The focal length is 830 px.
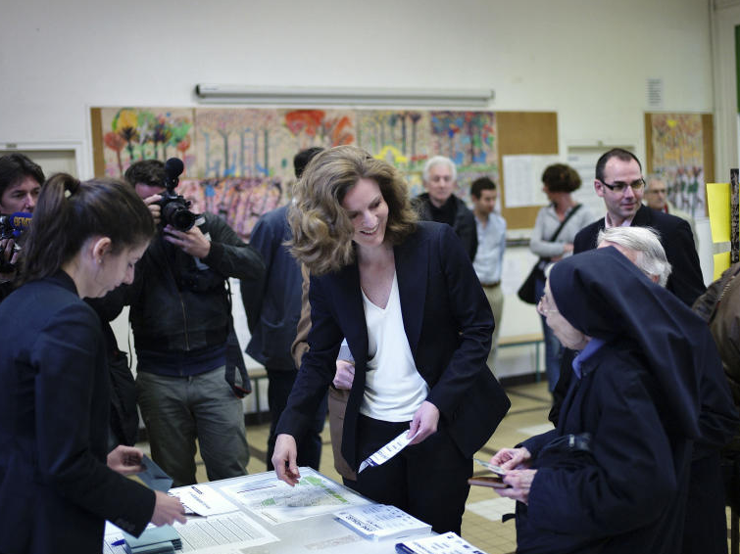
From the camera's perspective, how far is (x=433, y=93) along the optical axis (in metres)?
7.07

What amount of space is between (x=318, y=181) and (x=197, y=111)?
170 inches

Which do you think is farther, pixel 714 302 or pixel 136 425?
pixel 136 425

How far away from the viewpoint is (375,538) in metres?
1.89

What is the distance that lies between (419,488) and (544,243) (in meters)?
4.04

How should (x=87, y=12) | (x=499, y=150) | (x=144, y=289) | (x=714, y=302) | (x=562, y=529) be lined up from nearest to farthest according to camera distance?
(x=562, y=529)
(x=714, y=302)
(x=144, y=289)
(x=87, y=12)
(x=499, y=150)

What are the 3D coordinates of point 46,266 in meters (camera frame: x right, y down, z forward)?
(-0.61, -0.02, 1.57)

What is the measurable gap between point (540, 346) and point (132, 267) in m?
6.36

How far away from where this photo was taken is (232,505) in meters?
2.22

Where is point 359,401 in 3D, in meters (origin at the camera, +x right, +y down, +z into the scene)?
(-0.03, 0.35, 2.32)

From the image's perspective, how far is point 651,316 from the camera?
1560 mm

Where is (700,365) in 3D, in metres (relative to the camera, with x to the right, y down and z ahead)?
(0.65, 0.18, 1.62)

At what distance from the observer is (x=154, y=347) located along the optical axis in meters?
3.16

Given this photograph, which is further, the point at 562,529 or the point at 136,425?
the point at 136,425

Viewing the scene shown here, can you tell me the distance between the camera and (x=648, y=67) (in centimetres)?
820

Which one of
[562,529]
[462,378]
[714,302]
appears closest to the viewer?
[562,529]

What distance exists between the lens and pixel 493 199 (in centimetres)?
649

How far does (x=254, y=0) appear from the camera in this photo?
6430 mm

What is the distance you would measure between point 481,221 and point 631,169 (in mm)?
3109

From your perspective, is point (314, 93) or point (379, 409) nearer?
point (379, 409)

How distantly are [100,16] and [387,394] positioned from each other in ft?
15.3

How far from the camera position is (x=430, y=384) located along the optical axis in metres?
2.29

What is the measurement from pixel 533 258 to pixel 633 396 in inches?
244
